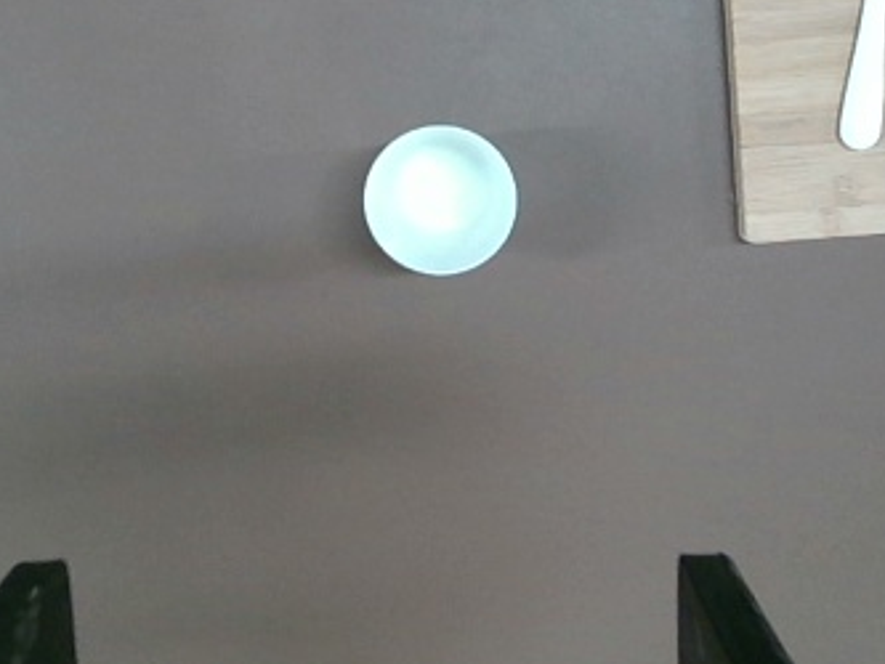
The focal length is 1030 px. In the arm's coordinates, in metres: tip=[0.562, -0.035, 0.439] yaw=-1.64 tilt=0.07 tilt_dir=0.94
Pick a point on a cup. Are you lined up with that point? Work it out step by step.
Cup: pixel (439, 200)
Where the gripper would land: (456, 256)
Gap right in the image ≈ -0.011 m
Gap up in the image ≈ 0.026 m
Image right, in the arm's axes = (cos(yaw), sin(yaw)) = (cos(-1.64), sin(-1.64)) = (-0.069, -0.998)
Image up, in the arm's axes = (-sin(yaw), cos(yaw)) = (0.998, -0.069)
Move = gap right × image right + gap up × image up = -0.011 × (-0.069, -0.998) + 0.026 × (0.998, -0.069) = (0.027, 0.009) m
New position = tip + move = (0.562, -0.035) + (0.027, 0.009) = (0.589, -0.026) m
Distance to move = √(0.027² + 0.009²) = 0.028 m
Lined up (within 0.02 m)? 0.028 ≥ 0.02, so no
